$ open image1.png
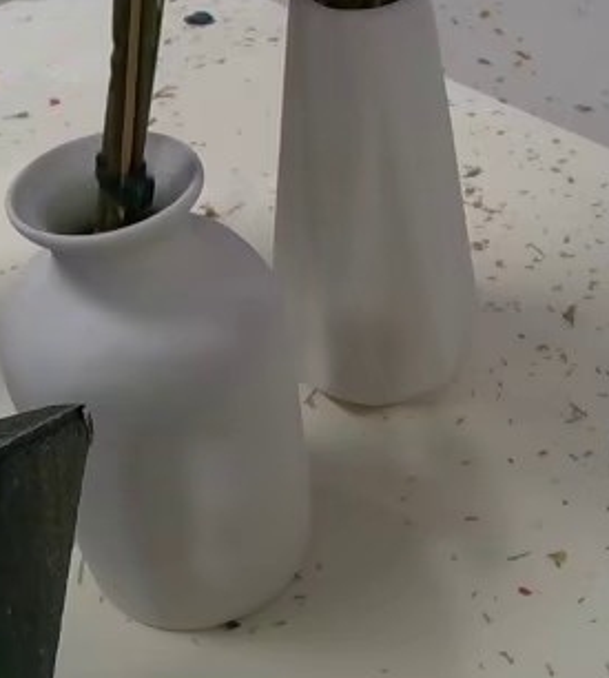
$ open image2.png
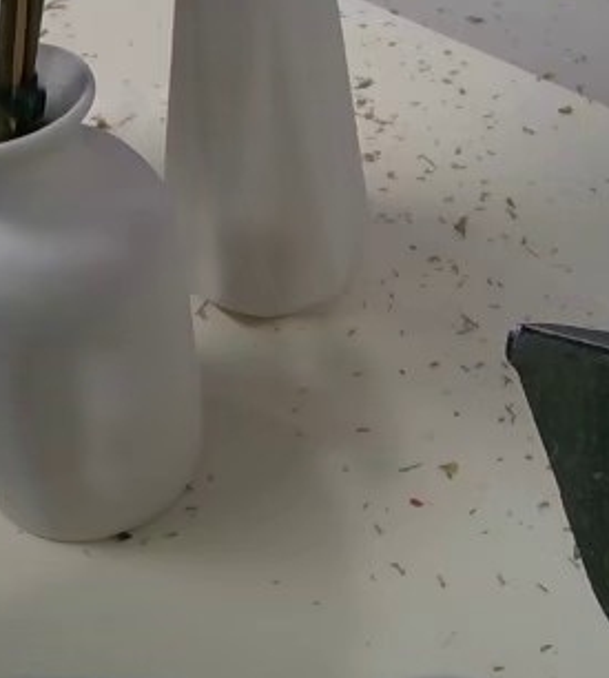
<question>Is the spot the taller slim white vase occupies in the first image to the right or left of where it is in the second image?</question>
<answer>right</answer>
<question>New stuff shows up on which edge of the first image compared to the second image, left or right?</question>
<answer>left</answer>
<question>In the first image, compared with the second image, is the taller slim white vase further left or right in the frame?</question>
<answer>right</answer>
